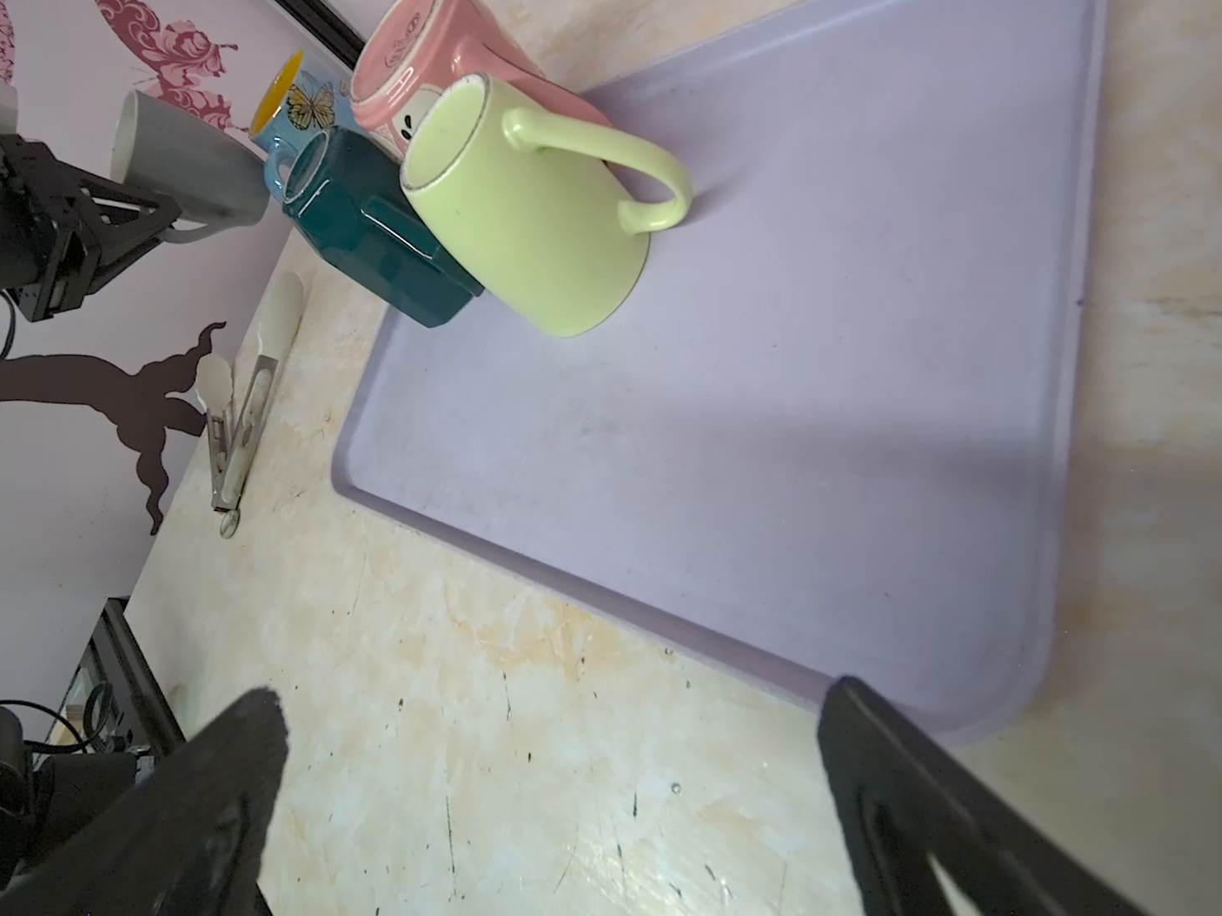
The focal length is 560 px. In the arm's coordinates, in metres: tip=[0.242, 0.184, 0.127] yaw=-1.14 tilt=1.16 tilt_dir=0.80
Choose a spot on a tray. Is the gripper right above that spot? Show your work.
Tray: at (812, 439)
Spot straight below the gripper: (798, 746)
Error right in the picture: about 0.027 m
Error up in the picture: about 0.088 m
Picture right, in the arm's axes = (cos(yaw), sin(yaw)) = (cos(-1.14), sin(-1.14)) = (0.418, -0.909)
Picture up, in the arm's axes = (-sin(yaw), cos(yaw)) = (0.909, 0.418)
Move = error right * picture right + error up * picture up = 0.027 * (0.418, -0.909) + 0.088 * (0.909, 0.418) = (0.091, 0.012) m
Target = tip + move = (0.242, 0.184) + (0.091, 0.012) = (0.333, 0.196) m
Length of the move = sqrt(0.091^2 + 0.012^2) = 0.092 m
Lined up (within 0.02 m)? 0.092 >= 0.02, so no
